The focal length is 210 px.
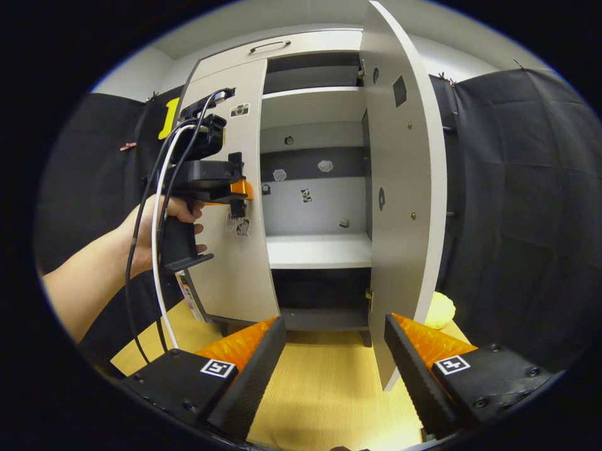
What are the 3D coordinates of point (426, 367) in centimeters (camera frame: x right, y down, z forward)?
(5.5, 7.7, 5.7)

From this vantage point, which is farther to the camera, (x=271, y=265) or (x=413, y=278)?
(x=271, y=265)

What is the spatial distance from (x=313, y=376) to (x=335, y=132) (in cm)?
84.5

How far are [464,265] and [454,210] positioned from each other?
326 millimetres

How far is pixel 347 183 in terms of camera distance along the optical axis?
25.36 inches

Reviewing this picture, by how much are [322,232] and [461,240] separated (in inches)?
27.33

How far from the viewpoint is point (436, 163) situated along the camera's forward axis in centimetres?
11.8

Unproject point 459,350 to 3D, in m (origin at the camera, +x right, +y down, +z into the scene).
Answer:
(0.079, 0.075, 0.059)

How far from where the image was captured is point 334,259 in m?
0.444

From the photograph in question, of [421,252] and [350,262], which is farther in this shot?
[350,262]

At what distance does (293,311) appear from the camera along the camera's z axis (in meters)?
0.557

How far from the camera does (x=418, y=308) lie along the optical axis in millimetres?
147

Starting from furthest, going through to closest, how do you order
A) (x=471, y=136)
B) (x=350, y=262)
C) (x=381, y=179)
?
(x=471, y=136), (x=350, y=262), (x=381, y=179)

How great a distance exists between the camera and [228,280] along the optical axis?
0.455 meters

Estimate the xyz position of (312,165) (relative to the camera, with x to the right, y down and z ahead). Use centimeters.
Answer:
(3.4, -23.0, 65.1)

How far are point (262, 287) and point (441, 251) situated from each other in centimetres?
40.0

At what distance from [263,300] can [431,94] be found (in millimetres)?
520

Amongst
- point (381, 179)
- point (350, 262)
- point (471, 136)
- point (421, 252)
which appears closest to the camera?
point (421, 252)

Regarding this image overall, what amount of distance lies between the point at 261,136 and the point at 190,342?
0.857 metres

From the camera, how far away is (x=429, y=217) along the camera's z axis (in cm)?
13.2

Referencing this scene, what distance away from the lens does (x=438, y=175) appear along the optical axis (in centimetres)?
12.0

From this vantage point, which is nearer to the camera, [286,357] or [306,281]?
[286,357]

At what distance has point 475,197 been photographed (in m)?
0.645
